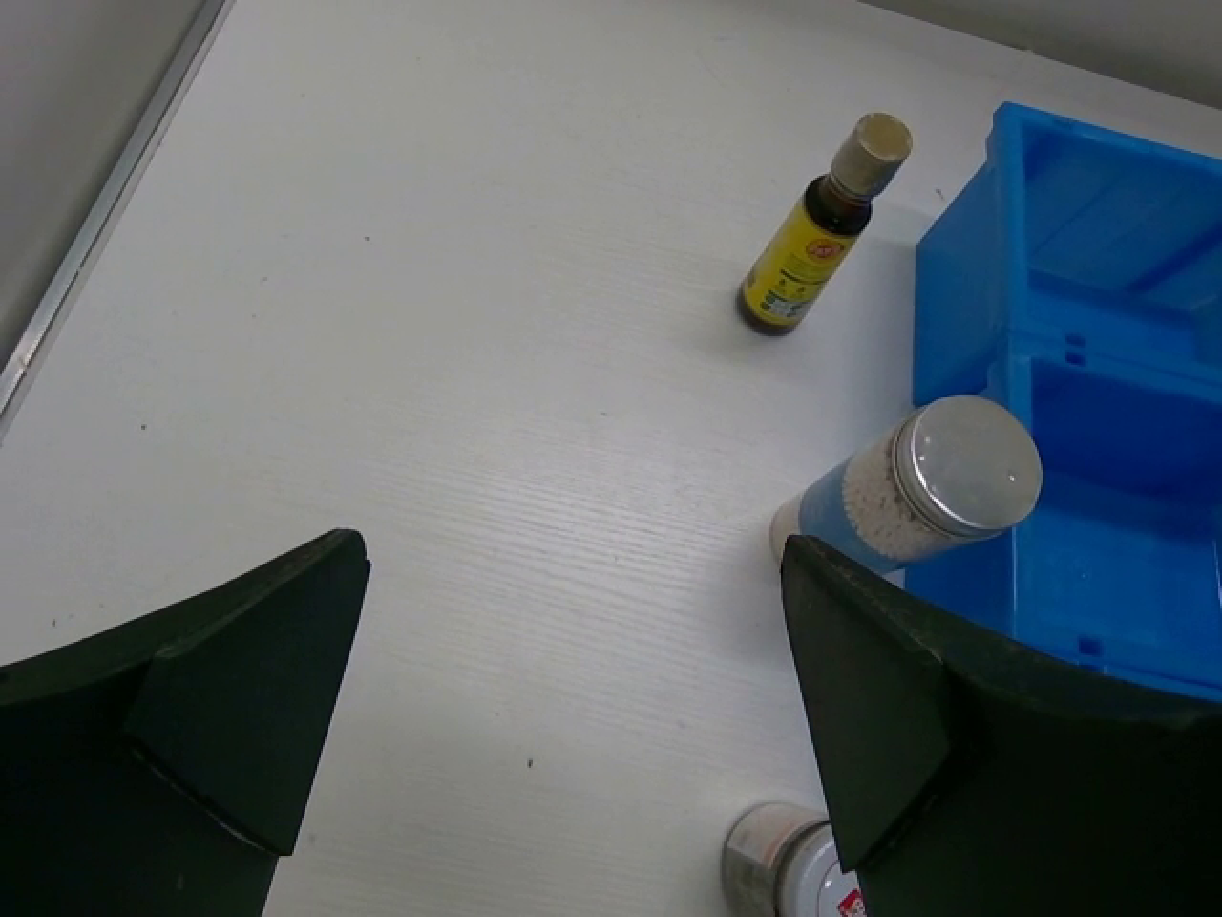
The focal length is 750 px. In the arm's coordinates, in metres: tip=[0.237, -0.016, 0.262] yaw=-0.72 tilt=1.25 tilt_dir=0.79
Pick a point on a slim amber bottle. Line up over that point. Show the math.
Slim amber bottle: at (778, 291)
Going straight down, the gripper lands at: (500, 672)
Error right in the image ≈ 0.146 m
Error up in the image ≈ 0.211 m
Image right, in the arm's axes = (cos(yaw), sin(yaw)) = (cos(-0.72), sin(-0.72)) = (0.752, -0.659)
Image up, in the arm's axes = (-sin(yaw), cos(yaw)) = (0.659, 0.752)
Move = error right × image right + error up × image up = 0.146 × (0.752, -0.659) + 0.211 × (0.659, 0.752) = (0.249, 0.062) m
Target = tip + move = (0.237, -0.016) + (0.249, 0.062) = (0.486, 0.046) m
Length of the move = √(0.249² + 0.062²) = 0.257 m
Lined up before moving (within 0.02 m)? 0.257 ≥ 0.02, so no
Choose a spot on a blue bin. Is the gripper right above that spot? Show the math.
Blue bin: at (1096, 344)
Going straight down, the gripper lands at: (500, 672)
Error right in the image ≈ 0.280 m
Error up in the image ≈ 0.150 m
Image right, in the arm's axes = (cos(yaw), sin(yaw)) = (cos(-0.72), sin(-0.72)) = (0.752, -0.659)
Image up, in the arm's axes = (-sin(yaw), cos(yaw)) = (0.659, 0.752)
Move = error right × image right + error up × image up = 0.280 × (0.752, -0.659) + 0.150 × (0.659, 0.752) = (0.309, -0.072) m
Target = tip + move = (0.237, -0.016) + (0.309, -0.072) = (0.546, -0.088) m
Length of the move = √(0.309² + (-0.072)²) = 0.317 m
Lined up (within 0.02 m)? 0.317 ≥ 0.02, so no
